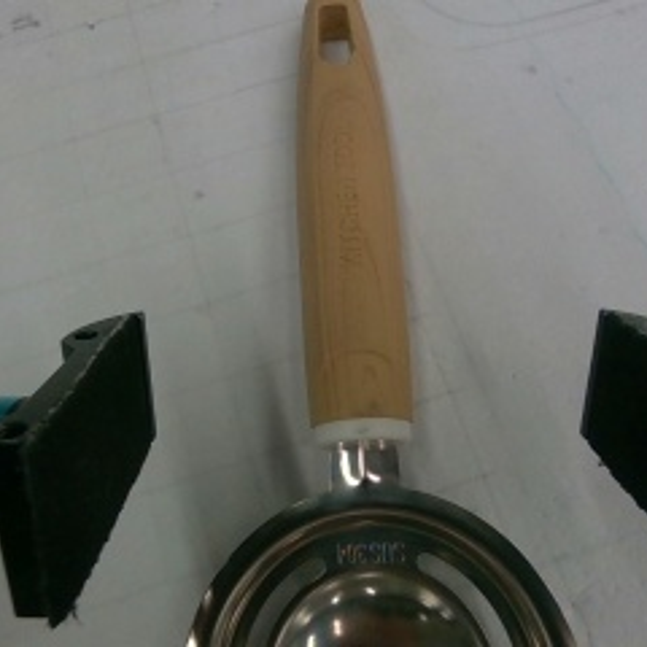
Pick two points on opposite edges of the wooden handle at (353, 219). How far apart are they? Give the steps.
Real size ~ 2.1 cm
Edges: (301, 223), (395, 217)
Size in pixels = sqrt((395 - 301)**2 + (223 - 217)**2) = 94 px
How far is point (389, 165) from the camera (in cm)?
14.0
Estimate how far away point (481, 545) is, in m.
0.11
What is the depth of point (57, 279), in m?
0.15
